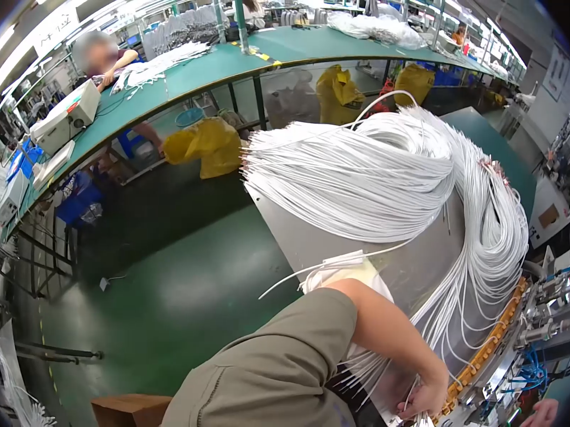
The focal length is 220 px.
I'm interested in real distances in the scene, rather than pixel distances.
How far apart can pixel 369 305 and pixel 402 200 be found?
210 mm

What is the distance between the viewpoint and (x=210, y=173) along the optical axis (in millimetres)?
1480

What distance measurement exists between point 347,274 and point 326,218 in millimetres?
114

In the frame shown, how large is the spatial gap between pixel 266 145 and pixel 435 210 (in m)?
0.405

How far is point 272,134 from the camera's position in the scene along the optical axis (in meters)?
0.497

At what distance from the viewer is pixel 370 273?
0.374 m

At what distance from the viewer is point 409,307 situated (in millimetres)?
350

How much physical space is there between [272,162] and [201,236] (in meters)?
1.005

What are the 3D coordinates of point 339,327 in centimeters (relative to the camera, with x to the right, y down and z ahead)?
(6.3, 12.8, 21.9)

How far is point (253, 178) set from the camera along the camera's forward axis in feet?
1.568

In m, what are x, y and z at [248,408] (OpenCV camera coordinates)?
(-0.025, 0.140, 0.110)

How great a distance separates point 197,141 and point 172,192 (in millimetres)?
728

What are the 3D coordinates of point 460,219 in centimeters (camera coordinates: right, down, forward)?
(50.7, 1.0, 48.3)

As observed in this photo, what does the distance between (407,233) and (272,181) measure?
305 millimetres

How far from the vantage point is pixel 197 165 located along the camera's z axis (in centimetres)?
157.5

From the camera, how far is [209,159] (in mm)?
1428

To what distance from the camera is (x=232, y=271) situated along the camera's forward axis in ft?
3.733

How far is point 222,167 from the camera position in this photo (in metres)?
1.424
